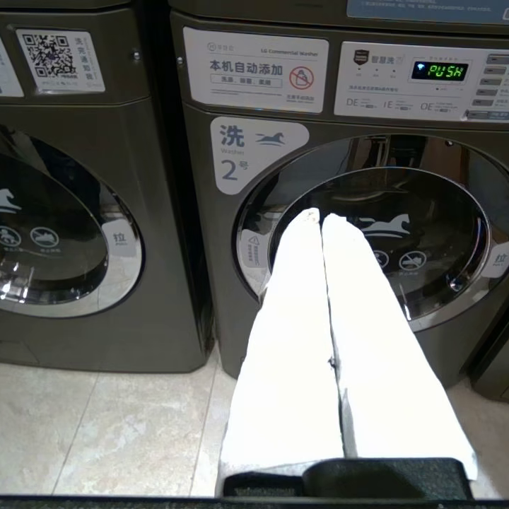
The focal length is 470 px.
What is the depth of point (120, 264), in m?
0.960
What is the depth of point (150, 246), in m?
0.929
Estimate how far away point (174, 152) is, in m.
0.818
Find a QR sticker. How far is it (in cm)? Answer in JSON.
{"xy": [59, 51], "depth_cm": 62.7}
